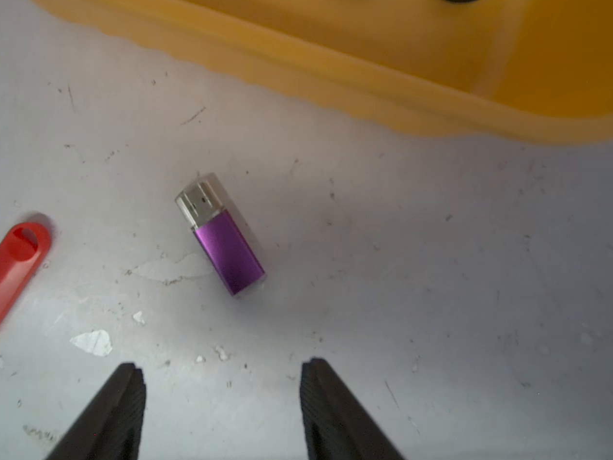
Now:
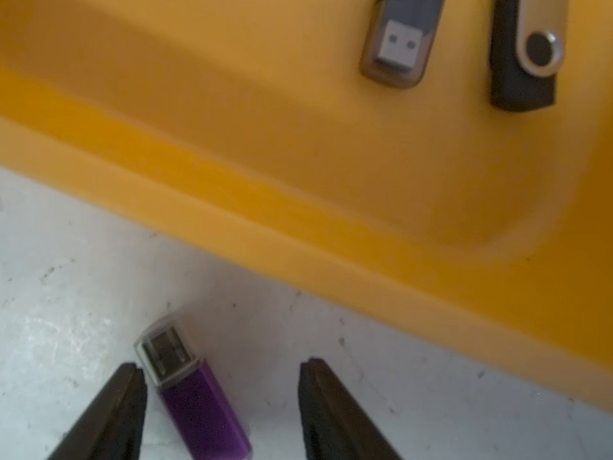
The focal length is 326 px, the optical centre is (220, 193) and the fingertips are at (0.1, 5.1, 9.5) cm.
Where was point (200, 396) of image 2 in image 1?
[224, 232]
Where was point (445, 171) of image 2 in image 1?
[407, 55]
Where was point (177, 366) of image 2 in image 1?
[207, 211]
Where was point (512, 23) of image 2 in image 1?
out of view
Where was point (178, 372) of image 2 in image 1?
[208, 216]
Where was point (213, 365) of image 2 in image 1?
[233, 214]
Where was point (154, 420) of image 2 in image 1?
[192, 259]
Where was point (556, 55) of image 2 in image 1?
out of view
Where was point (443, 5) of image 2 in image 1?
out of view
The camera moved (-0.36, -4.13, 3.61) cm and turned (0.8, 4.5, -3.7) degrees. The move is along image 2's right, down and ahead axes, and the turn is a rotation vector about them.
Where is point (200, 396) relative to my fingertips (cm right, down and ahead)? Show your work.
Same point in image 1: (224, 232)
Lens distortion: small
Without the rotation = (224, 232) rotated by (-0.8, -4.5, 3.7) degrees = (196, 236)
Shift in y = 236 - 396 = -160 px
Pixels from centre = 236 - 193 = 43 px
Depth = (focal length · move down - pixels from centre · move ahead) / shift = (326 · (-4.13) - 43 · 3.61) / (-160) = (-1346.38 - 155.23) / (-160) = -1501.61 / (-160) = 9.4 cm
Right of the camera ≈ -0.6 cm
Down from the camera ≈ 5.4 cm
Offset = (right, down, depth) - fingertips = (-0.6, 5.4, 9.4) - (0.1, 5.1, 9.5) = (-0.7, 0.3, -0.1) cm
Between the fingers? yes
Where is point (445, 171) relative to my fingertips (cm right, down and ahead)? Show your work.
Same point in image 1: (407, 55)
Lens distortion: small, but non-square pixels can throw off triangulation
Estimated depth ≈ 11.1 cm
Right of the camera = (x - centre x) · depth / focal length = (445 - 220) · 11.1 / 326 = 7.7 cm
Down from the camera = (y - centre y) · depth / focal length = (171 - 193) · 11.1 / 326 = -0.7 cm
Offset = (right, down, depth) - fingertips = (7.7, -0.7, 11.1) - (0.1, 5.1, 9.5) = (7.6, -5.8, 1.6) cm
Between the fingers? no
